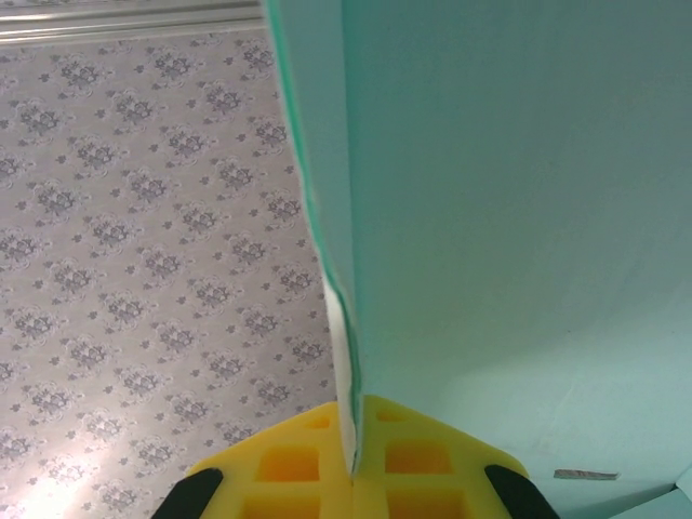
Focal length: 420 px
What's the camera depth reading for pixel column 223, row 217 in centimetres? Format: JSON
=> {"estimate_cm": 64.8}
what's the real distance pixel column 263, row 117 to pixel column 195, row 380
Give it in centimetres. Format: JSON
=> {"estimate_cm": 42.1}
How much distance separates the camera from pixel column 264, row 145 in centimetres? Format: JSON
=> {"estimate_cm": 65.1}
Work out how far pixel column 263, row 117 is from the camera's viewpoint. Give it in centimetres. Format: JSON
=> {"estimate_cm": 64.8}
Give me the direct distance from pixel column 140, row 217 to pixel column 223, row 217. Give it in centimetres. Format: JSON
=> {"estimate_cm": 12.1}
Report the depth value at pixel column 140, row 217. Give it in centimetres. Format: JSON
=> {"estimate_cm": 62.9}
